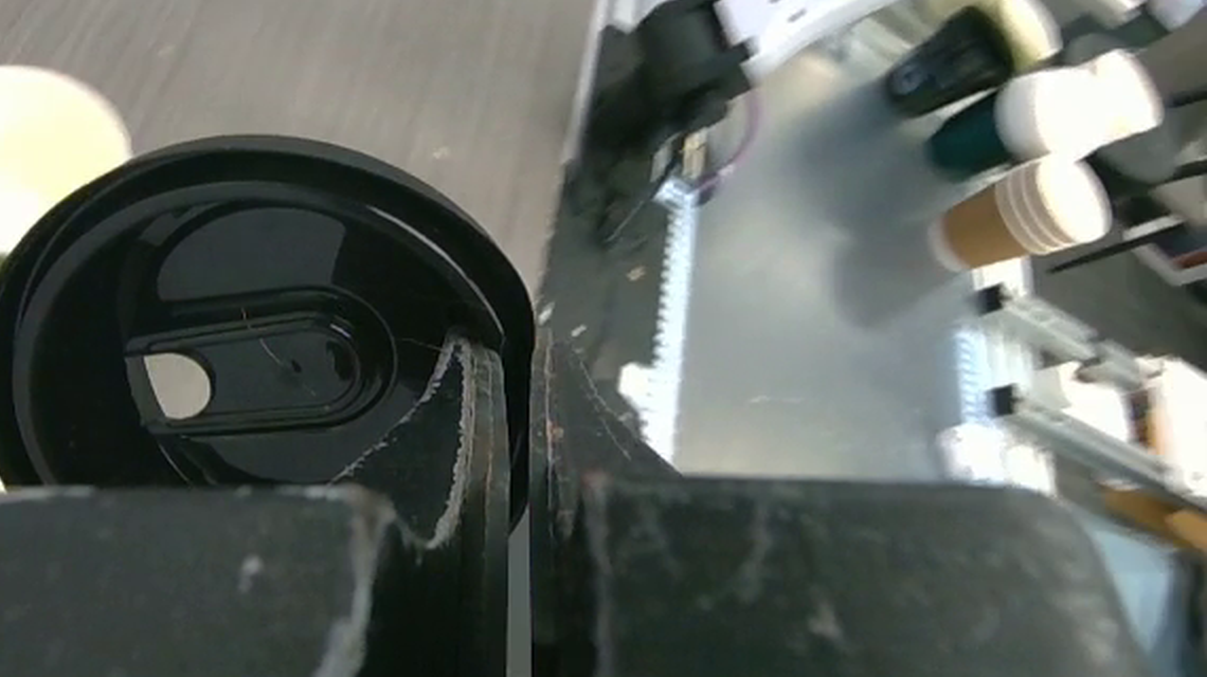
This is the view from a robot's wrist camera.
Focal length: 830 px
[request] Which is farther out, the cup near (1002, 223) or the black lid near (291, 265)?
[reply] The cup.
[request] In the real world, how wide is the cup near (1002, 223) in inches?
[reply] 3.1 inches.
